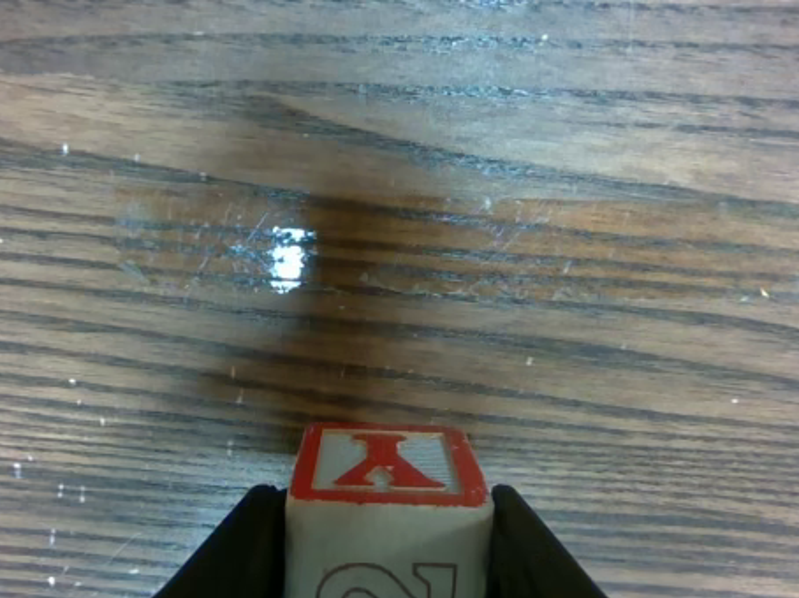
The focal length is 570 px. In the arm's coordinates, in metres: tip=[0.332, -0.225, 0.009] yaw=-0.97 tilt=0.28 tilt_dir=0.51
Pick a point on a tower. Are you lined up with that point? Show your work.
Tower: at (384, 590)
Going straight down, the gripper lands at: (361, 520)
Error right in the picture: about 0.003 m
Error up in the picture: about -0.001 m
Picture right, in the arm's axes = (cos(yaw), sin(yaw)) = (cos(-0.97), sin(-0.97)) = (0.565, -0.825)
Picture up, in the arm's axes = (-sin(yaw), cos(yaw)) = (0.825, 0.565)
Move = error right * picture right + error up * picture up = 0.003 * (0.565, -0.825) + (-0.001) * (0.825, 0.565) = (0.001, -0.003) m
Goal = tip + move = (0.332, -0.225) + (0.001, -0.003) = (0.333, -0.228) m
Length of the move = sqrt(0.001^2 + (-0.003)^2) = 0.003 m
Lined up (within 0.02 m)? 0.003 < 0.02, so yes
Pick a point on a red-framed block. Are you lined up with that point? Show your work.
Red-framed block: at (386, 465)
Going straight down, the gripper lands at: (361, 520)
Error right in the picture: about 0.003 m
Error up in the picture: about 0.012 m
Picture right, in the arm's axes = (cos(yaw), sin(yaw)) = (cos(-0.97), sin(-0.97)) = (0.565, -0.825)
Picture up, in the arm's axes = (-sin(yaw), cos(yaw)) = (0.825, 0.565)
Move = error right * picture right + error up * picture up = 0.003 * (0.565, -0.825) + 0.012 * (0.825, 0.565) = (0.012, 0.004) m
Goal = tip + move = (0.332, -0.225) + (0.012, 0.004) = (0.344, -0.221) m
Length of the move = sqrt(0.012^2 + 0.004^2) = 0.013 m
Lined up (within 0.02 m)? 0.013 < 0.02, so yes
